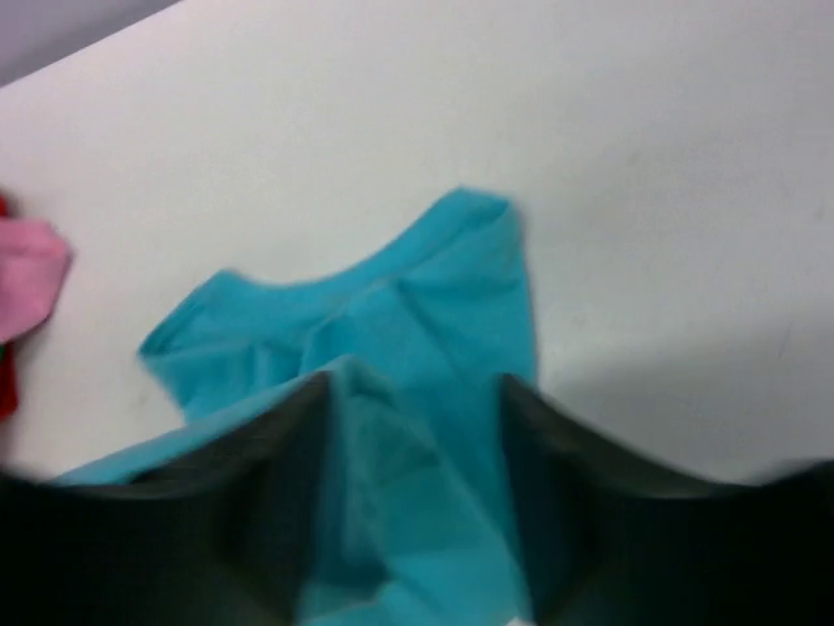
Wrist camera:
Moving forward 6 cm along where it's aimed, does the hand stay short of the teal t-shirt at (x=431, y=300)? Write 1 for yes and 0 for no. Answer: 1
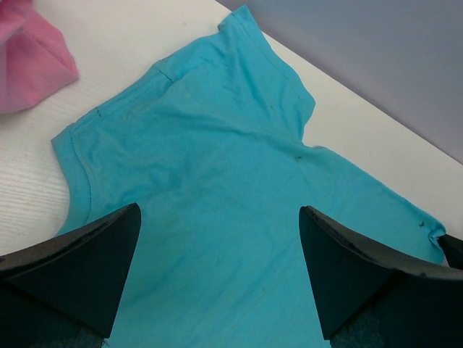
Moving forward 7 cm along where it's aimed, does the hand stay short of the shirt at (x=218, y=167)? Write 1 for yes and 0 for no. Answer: 1
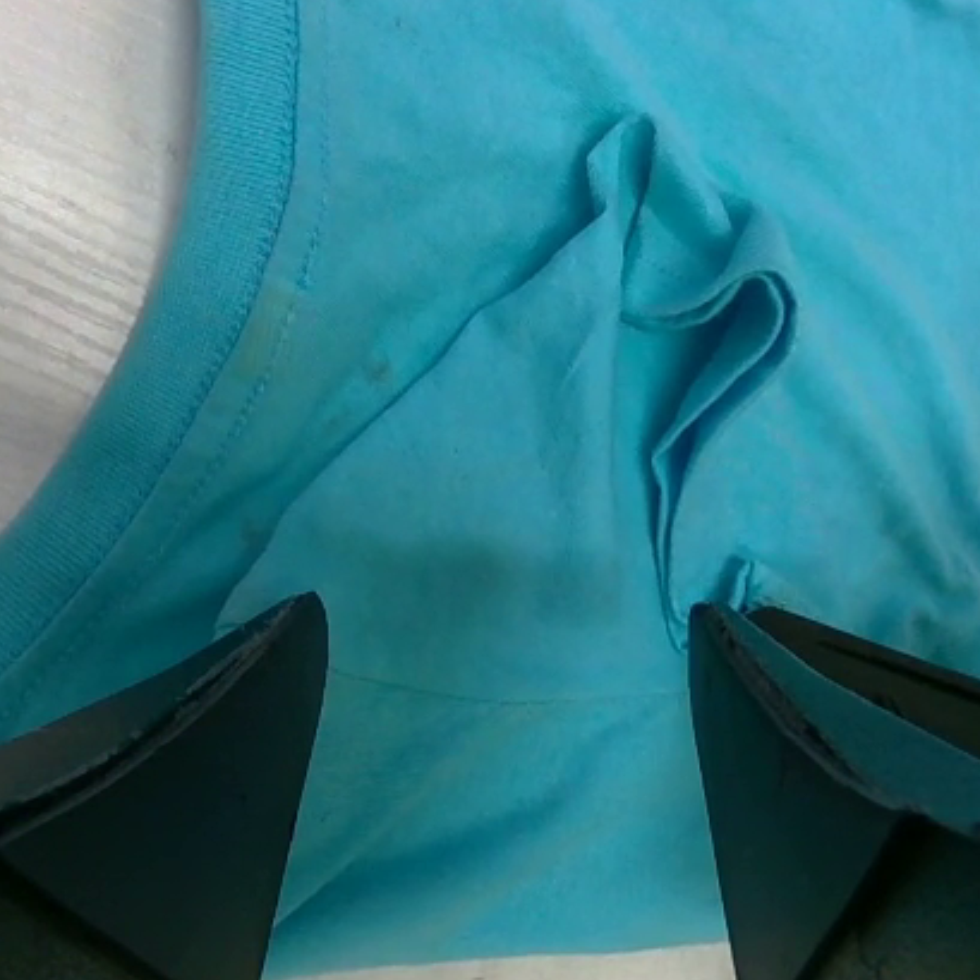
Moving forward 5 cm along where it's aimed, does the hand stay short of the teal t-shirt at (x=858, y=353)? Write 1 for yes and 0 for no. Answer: 1
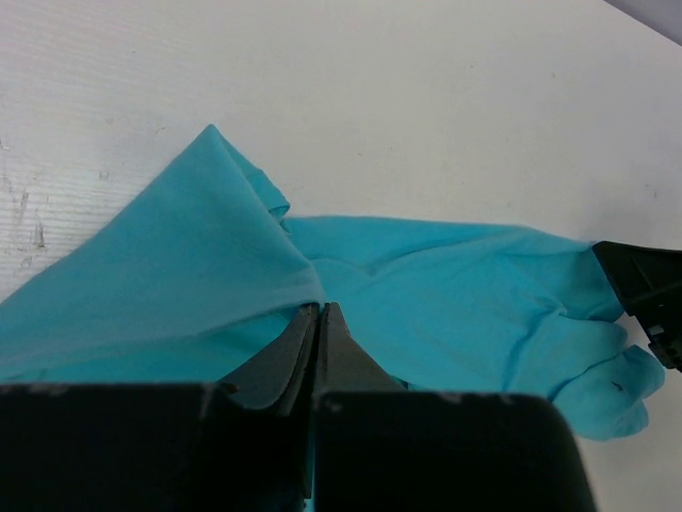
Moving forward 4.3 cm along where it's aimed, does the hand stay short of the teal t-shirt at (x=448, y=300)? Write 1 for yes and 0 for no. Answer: 1
